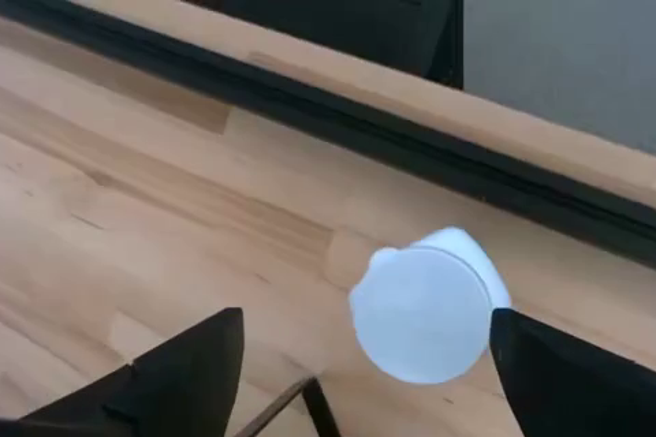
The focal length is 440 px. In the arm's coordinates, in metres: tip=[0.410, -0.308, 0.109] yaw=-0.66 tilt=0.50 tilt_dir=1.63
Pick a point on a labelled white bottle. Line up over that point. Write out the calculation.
Labelled white bottle: pixel (429, 292)
Going straight down, the gripper lands at: (388, 313)
Gap right in the image ≈ 0.011 m
Gap up in the image ≈ 0.006 m
Image right, in the arm's axes = (cos(yaw), sin(yaw)) = (cos(-0.66), sin(-0.66)) = (0.790, -0.613)
Image up, in the arm's axes = (-sin(yaw), cos(yaw)) = (0.613, 0.790)
Move = gap right × image right + gap up × image up = 0.011 × (0.790, -0.613) + 0.006 × (0.613, 0.790) = (0.012, -0.002) m
Goal = tip + move = (0.410, -0.308) + (0.012, -0.002) = (0.422, -0.310) m
Distance to move = √(0.012² + (-0.002)²) = 0.012 m
Lined up to begin with (within 0.02 m)? 0.012 < 0.02, so yes
